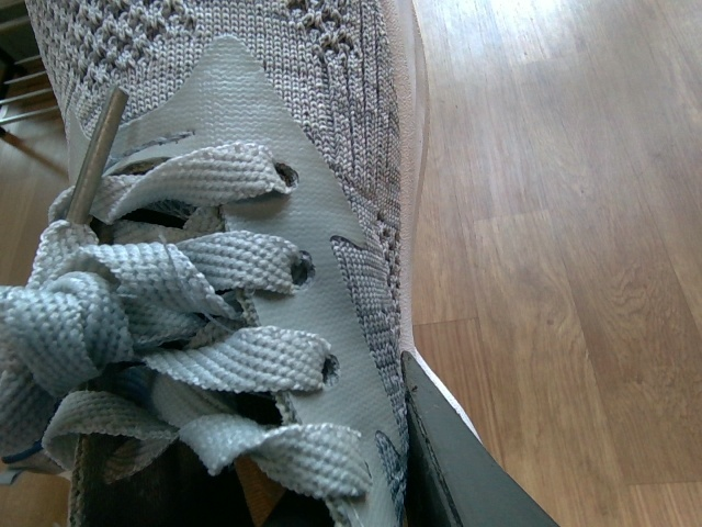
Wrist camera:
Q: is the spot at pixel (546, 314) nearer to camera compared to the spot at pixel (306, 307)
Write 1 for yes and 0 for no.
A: 0
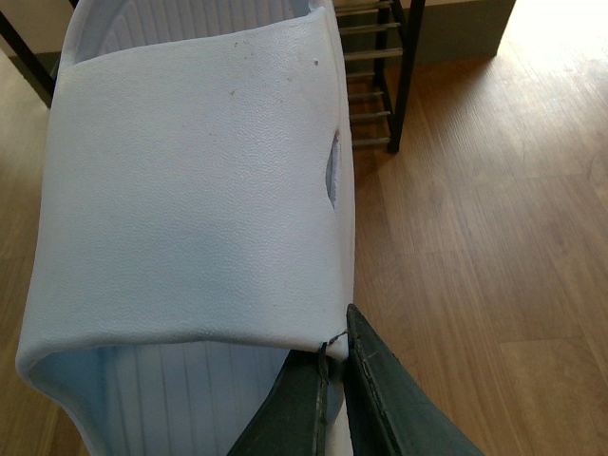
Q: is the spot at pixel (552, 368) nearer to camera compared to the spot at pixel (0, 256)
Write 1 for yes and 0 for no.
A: 1
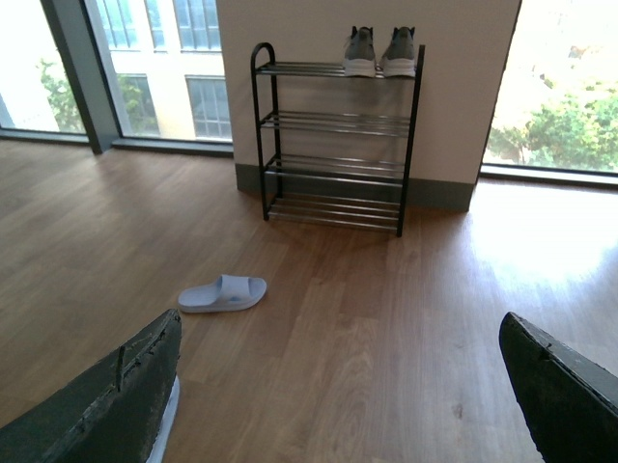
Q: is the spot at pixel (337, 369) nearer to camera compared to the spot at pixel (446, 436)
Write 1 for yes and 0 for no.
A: 0
